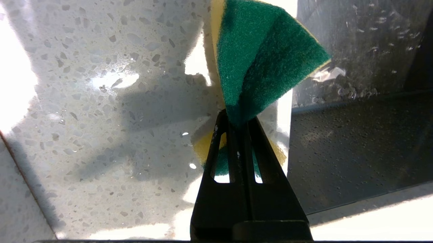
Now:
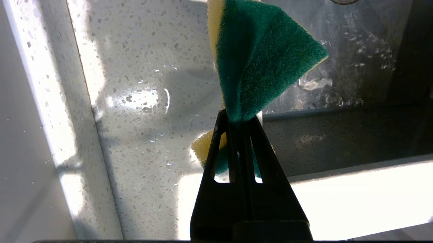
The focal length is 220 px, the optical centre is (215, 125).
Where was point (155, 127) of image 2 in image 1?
[131, 182]
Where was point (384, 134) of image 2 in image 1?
[411, 139]
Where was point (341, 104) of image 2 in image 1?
[353, 96]
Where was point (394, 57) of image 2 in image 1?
[417, 39]
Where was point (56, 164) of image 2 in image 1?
out of view
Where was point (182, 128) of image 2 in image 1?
[174, 179]
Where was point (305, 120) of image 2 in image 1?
[315, 119]
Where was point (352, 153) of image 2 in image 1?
[382, 169]
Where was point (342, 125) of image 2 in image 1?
[359, 125]
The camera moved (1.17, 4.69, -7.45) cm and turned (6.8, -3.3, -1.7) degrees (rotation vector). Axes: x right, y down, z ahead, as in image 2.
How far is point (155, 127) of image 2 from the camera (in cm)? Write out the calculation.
In image 1: (131, 182)
Lens distortion: small
Corrected for the turn = (131, 182) rotated by (-6.8, 3.3, 1.7) degrees = (140, 207)
Disparity in y = 207 − 127 = 80 px
Pixels from centre = 207 − 125 = 82 px
Depth = (focal length × move down − pixels from centre × move ahead) ÷ disparity = (220 × 4.69 − 82 × (-7.45)) ÷ 80 = (1031.8 − (-610.9)) ÷ 80 = 1642.7 ÷ 80 = 20.5 cm
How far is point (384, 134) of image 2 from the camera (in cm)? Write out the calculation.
In image 1: (411, 139)
Lens distortion: small
Corrected for the turn = (411, 139) rotated by (-6.8, 3.3, 1.7) degrees = (438, 174)
Disparity in x = 438 − 384 = 54 px
Pixels from centre = 438 − 215 = 223 px
Depth = (focal length × move right − pixels from centre × move ahead) ÷ disparity = (220 × 1.17 − 223 × (-7.45)) ÷ 54 = (257.4 − (-1661.35)) ÷ 54 = 1918.75 ÷ 54 = 35.5 cm
